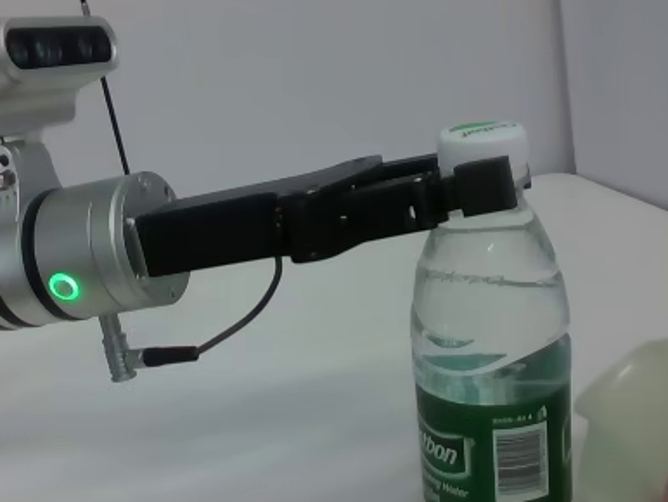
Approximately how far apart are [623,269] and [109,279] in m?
0.396

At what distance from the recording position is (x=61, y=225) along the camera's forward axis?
409 mm

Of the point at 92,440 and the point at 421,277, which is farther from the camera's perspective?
the point at 92,440

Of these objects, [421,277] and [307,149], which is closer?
[421,277]

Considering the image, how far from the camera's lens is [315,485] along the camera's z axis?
0.507 meters

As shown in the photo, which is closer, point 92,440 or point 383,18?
point 92,440

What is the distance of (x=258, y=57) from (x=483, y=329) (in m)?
0.465

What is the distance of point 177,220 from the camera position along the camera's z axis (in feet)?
1.301

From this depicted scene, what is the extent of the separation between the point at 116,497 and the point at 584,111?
0.504m

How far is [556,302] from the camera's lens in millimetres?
392

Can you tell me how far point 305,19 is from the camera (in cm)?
79.6

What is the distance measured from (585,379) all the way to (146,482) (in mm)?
237

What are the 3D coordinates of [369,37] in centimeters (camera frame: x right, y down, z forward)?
(2.7, -16.4, 81.5)

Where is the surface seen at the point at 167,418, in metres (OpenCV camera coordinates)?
(-0.096, 0.096, 0.595)

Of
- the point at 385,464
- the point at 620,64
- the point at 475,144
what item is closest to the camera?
the point at 475,144

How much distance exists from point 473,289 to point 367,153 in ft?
1.565

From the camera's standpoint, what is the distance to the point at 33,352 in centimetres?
71.2

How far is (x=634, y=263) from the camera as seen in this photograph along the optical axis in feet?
2.273

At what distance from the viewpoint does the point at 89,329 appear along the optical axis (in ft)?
2.407

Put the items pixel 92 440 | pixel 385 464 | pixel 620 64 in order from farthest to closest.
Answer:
1. pixel 620 64
2. pixel 92 440
3. pixel 385 464

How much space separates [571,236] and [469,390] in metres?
0.395

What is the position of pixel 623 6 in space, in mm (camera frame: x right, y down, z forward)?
(204, -173, 762)

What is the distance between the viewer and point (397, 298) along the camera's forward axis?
70.2 centimetres
